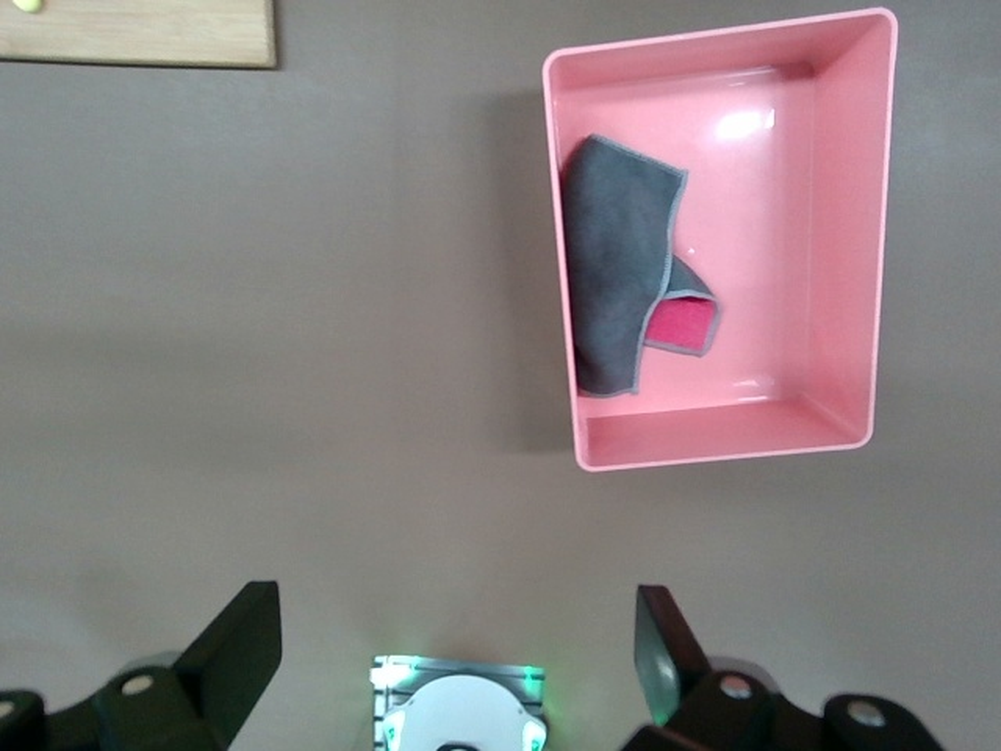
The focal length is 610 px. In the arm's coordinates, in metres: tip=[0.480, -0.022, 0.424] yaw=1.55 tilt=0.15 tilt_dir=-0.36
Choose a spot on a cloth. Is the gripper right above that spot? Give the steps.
Cloth: pixel (612, 266)
Going straight down, the gripper lands at: (510, 326)
Gap right in the image ≈ 0.091 m
Gap up in the image ≈ 0.058 m
Image right, in the arm's axes = (cos(yaw), sin(yaw)) = (cos(1.55), sin(1.55)) = (0.021, 1.000)
Image up, in the arm's axes = (-sin(yaw), cos(yaw)) = (-1.000, 0.021)
Move = gap right × image right + gap up × image up = 0.091 × (0.021, 1.000) + 0.058 × (-1.000, 0.021) = (-0.056, 0.092) m
Target = tip + move = (0.480, -0.022) + (-0.056, 0.092) = (0.424, 0.070) m
Distance to move = √((-0.056)² + 0.092²) = 0.108 m
Lined up (within 0.02 m)? 0.108 ≥ 0.02, so no
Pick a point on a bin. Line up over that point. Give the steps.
Bin: pixel (876, 237)
Going straight down, the gripper lands at: (510, 326)
Gap right in the image ≈ 0.280 m
Gap up in the image ≈ 0.083 m
Image right, in the arm's axes = (cos(yaw), sin(yaw)) = (cos(1.55), sin(1.55)) = (0.021, 1.000)
Image up, in the arm's axes = (-sin(yaw), cos(yaw)) = (-1.000, 0.021)
Move = gap right × image right + gap up × image up = 0.280 × (0.021, 1.000) + 0.083 × (-1.000, 0.021) = (-0.077, 0.282) m
Target = tip + move = (0.480, -0.022) + (-0.077, 0.282) = (0.403, 0.260) m
Distance to move = √((-0.077)² + 0.282²) = 0.292 m
Already lined up (within 0.02 m)? 0.292 ≥ 0.02, so no
